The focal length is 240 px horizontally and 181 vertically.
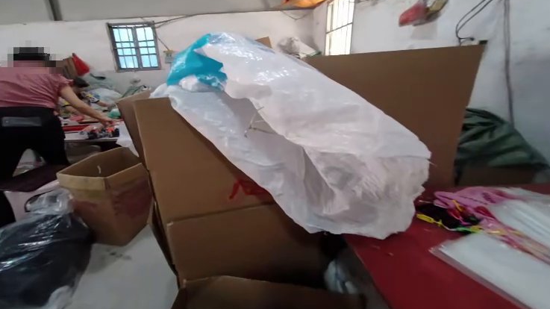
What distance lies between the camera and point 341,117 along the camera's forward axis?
239 mm

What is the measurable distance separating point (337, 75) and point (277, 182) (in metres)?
0.464

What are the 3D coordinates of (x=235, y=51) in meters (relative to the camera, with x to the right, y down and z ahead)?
(-0.050, -0.183, 0.287)

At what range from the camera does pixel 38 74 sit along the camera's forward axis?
3.322 ft

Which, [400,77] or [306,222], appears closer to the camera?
[306,222]

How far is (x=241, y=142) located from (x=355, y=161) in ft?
0.637

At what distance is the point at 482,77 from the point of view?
4.996ft

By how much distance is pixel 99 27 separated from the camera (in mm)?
2777

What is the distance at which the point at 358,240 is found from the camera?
0.683 m

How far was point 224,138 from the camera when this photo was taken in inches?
17.59

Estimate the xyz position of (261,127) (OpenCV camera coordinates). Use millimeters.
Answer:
(-22, -57, 375)

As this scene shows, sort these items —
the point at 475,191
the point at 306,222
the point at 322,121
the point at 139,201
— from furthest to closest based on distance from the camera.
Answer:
the point at 139,201 > the point at 475,191 > the point at 306,222 > the point at 322,121

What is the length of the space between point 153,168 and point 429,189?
35.27 inches

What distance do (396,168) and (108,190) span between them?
1198mm

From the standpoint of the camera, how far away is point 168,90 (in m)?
0.519

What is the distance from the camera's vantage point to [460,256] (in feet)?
2.146

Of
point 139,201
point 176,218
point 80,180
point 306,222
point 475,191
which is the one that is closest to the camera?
point 306,222

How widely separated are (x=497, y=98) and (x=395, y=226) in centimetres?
165.7

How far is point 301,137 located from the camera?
29.4cm

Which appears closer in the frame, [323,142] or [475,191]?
[323,142]

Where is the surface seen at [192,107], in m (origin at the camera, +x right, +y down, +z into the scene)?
(-0.163, -0.121, 0.440)

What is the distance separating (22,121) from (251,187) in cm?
130.9

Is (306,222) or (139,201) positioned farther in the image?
(139,201)
